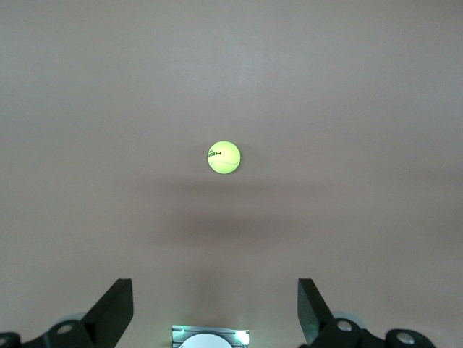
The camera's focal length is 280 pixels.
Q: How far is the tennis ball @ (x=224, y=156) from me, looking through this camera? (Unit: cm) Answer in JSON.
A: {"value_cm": 54.4}
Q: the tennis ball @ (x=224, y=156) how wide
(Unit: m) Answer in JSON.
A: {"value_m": 0.063}
